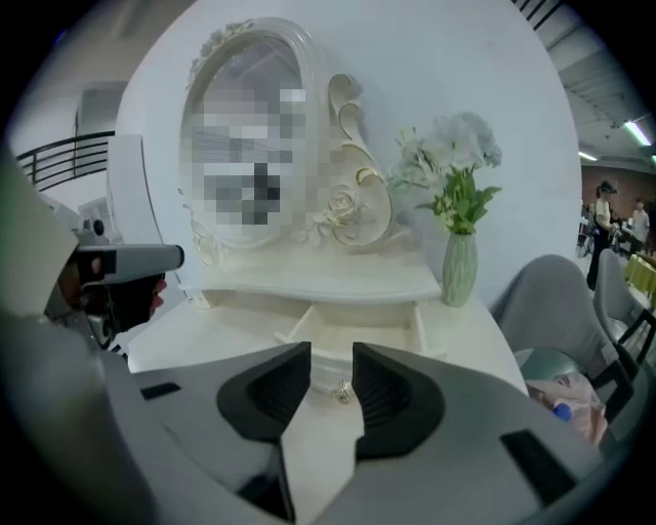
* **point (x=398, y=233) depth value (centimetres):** 26
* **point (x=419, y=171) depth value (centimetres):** 15
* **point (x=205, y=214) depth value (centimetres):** 39
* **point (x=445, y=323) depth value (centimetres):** 20
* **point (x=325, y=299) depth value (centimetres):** 20
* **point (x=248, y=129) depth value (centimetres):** 27
